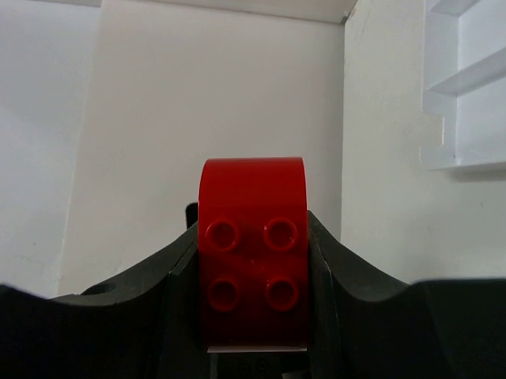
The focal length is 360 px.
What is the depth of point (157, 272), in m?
0.083
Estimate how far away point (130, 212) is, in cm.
73.4
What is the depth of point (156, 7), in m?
0.797
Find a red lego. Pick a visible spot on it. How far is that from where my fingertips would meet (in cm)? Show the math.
Where the fingertips would meet: pixel (260, 217), depth ≈ 14.9 cm
Red lego: pixel (253, 254), depth ≈ 9.9 cm
Ahead = object depth - fingertip depth = 9.9 - 14.9 = -5.0 cm
Right of the fingertips ≈ 0.0 cm
Down from the fingertips ≈ 0.4 cm
Distance = sqrt(ahead^2 + right^2 + down^2) = sqrt((-5.0)^2 + 0.0^2 + 0.4^2) = 5.0 cm
